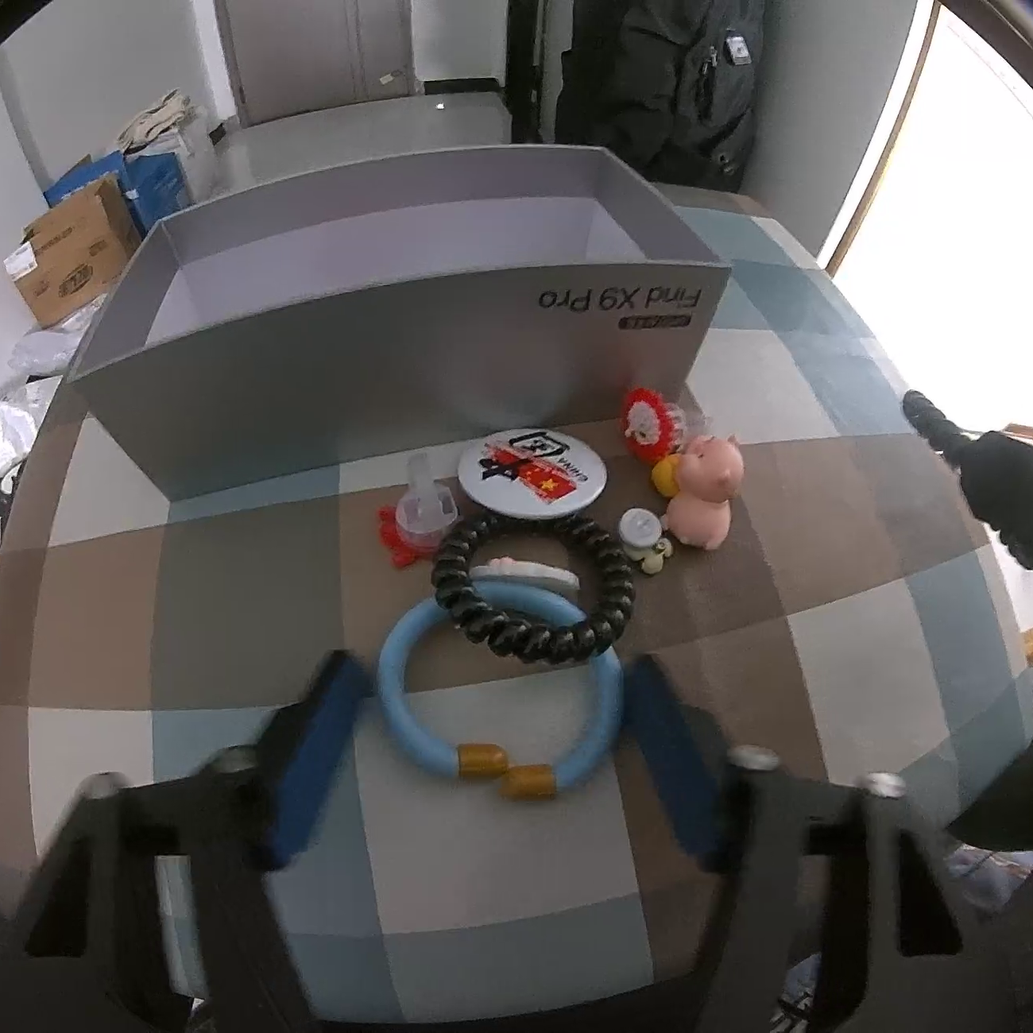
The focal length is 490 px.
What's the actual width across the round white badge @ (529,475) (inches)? 1.6
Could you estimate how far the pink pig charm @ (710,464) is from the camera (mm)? 125
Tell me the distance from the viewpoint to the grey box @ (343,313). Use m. 0.098
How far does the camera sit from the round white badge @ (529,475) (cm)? 13.2
